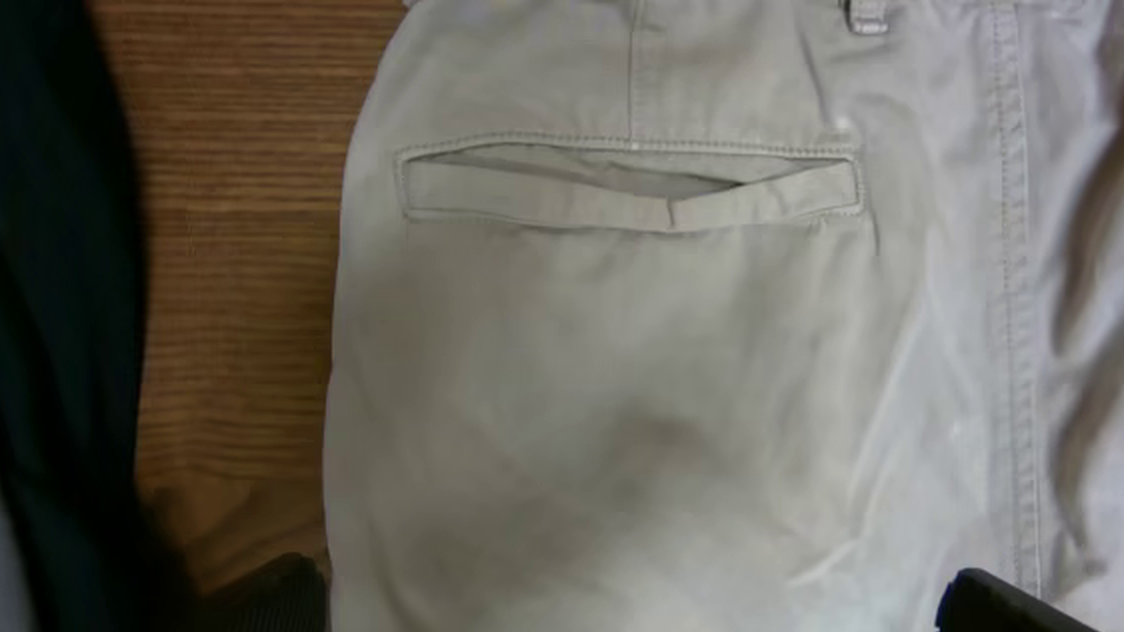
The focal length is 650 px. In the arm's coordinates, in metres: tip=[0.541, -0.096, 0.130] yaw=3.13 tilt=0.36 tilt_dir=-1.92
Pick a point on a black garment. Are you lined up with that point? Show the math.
Black garment: pixel (103, 573)
Spot straight below the gripper: (586, 412)
Offset right in the image ~ -0.149 m
Offset up in the image ~ -0.044 m
Image right, in the arm's axes = (cos(yaw), sin(yaw)) = (cos(3.13), sin(3.13)) = (-1.000, 0.012)
Image up, in the arm's axes = (-sin(yaw), cos(yaw)) = (-0.012, -1.000)
Move = offset right * image right + offset up * image up = -0.149 * (-1.000, 0.012) + (-0.044) * (-0.012, -1.000) = (0.150, 0.042) m
Goal = tip + move = (0.541, -0.096) + (0.150, 0.042) = (0.691, -0.054) m
Distance to move = sqrt(0.150**2 + 0.042**2) = 0.156 m
Lined up (within 0.02 m)? 0.156 >= 0.02, so no
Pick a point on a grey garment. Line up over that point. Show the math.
Grey garment: pixel (747, 389)
Spot straight below the gripper: (586, 412)
Offset right in the image ~ 0.058 m
Offset up in the image ~ 0.009 m
Image right, in the arm's axes = (cos(yaw), sin(yaw)) = (cos(3.13), sin(3.13)) = (-1.000, 0.012)
Image up, in the arm's axes = (-sin(yaw), cos(yaw)) = (-0.012, -1.000)
Move = offset right * image right + offset up * image up = 0.058 * (-1.000, 0.012) + 0.009 * (-0.012, -1.000) = (-0.058, -0.008) m
Goal = tip + move = (0.541, -0.096) + (-0.058, -0.008) = (0.483, -0.104) m
Distance to move = sqrt((-0.058)**2 + (-0.008)**2) = 0.059 m
Lined up already (within 0.02 m)? 0.059 >= 0.02, so no
